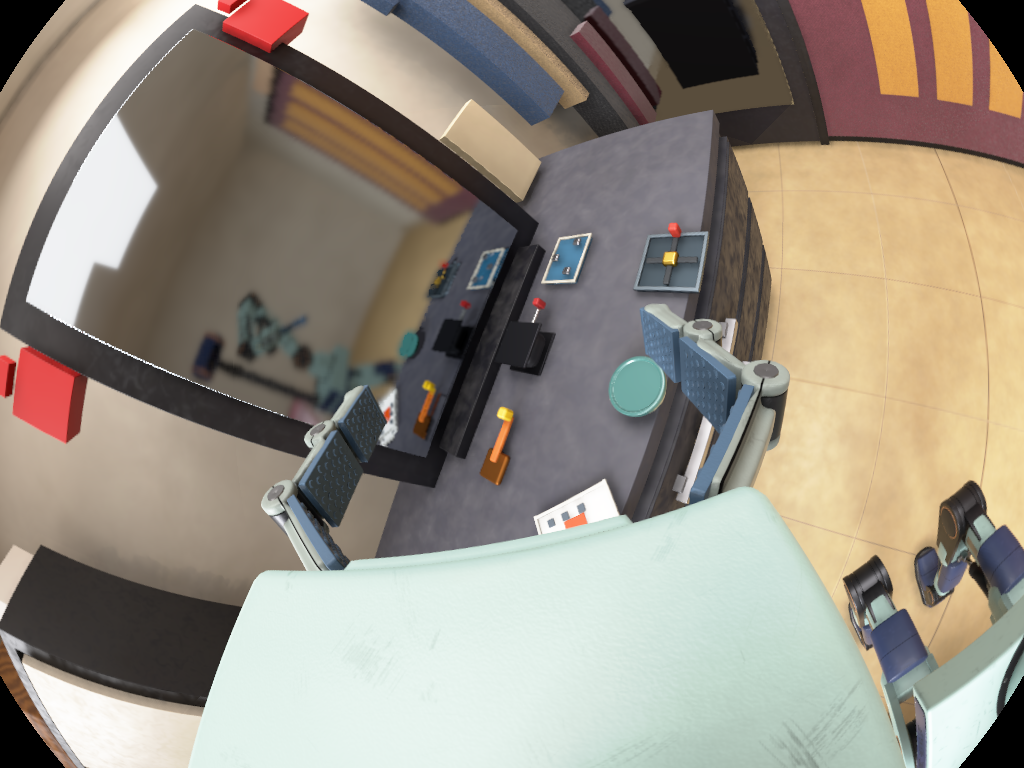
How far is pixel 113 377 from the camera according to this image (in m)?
0.32

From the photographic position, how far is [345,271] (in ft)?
1.89

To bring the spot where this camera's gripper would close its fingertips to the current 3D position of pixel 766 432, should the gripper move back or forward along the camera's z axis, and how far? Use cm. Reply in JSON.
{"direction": "back", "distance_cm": 9.2}

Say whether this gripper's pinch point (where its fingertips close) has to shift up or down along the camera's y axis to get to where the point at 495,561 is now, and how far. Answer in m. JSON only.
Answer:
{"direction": "down", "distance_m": 0.033}

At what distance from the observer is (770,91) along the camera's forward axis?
2.888ft

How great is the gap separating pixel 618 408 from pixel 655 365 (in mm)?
83

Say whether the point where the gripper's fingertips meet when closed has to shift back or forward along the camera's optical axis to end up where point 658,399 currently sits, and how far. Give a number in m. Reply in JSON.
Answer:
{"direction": "forward", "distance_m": 0.294}

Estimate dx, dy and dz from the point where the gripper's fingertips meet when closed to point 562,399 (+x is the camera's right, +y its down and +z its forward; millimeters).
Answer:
(94, 36, 458)

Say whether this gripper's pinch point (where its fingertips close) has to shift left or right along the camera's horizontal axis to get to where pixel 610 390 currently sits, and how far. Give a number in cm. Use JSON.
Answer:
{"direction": "right", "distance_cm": 15.3}

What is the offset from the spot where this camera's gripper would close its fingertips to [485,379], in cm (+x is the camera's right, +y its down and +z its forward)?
(-5.3, -0.2, 58.6)

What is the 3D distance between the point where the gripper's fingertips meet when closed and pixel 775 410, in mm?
119

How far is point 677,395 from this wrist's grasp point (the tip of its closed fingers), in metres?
0.46

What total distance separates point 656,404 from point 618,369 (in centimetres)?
8.8

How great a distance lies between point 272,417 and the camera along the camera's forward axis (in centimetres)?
53.9

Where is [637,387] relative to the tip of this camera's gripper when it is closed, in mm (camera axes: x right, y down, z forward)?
(186, 13, 325)

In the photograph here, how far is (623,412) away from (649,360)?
8.6cm

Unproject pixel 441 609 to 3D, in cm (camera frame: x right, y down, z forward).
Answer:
(-0.9, 3.0, 4.0)

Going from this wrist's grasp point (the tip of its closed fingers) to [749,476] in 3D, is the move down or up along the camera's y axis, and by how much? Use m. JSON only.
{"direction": "down", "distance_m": 0.030}

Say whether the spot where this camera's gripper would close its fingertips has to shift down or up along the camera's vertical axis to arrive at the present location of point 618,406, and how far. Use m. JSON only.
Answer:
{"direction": "down", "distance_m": 0.041}

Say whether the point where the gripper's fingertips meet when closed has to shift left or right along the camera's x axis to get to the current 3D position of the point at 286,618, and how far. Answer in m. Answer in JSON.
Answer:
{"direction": "left", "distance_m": 0.033}
